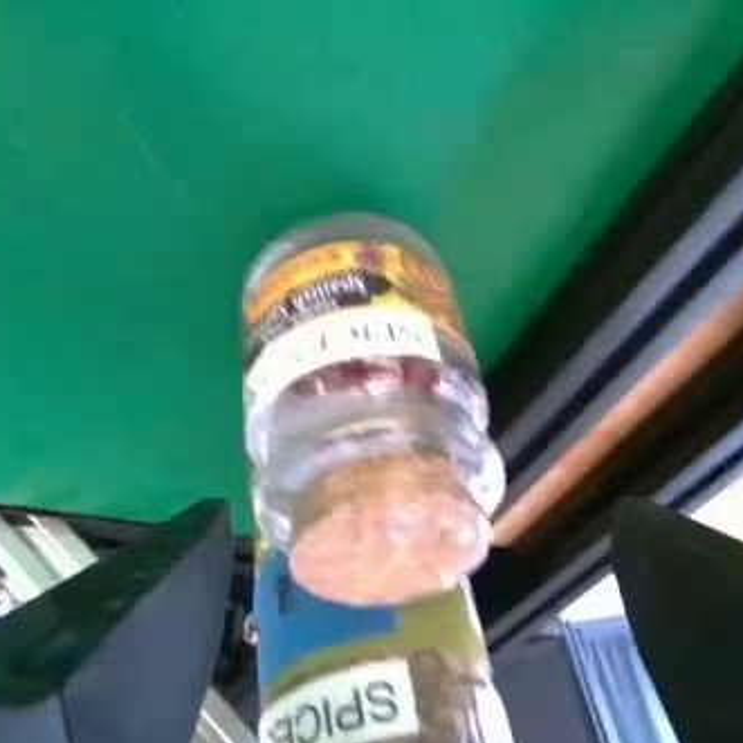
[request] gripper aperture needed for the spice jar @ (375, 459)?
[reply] 3.8 cm
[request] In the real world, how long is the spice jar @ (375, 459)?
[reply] It's about 6.7 cm long.
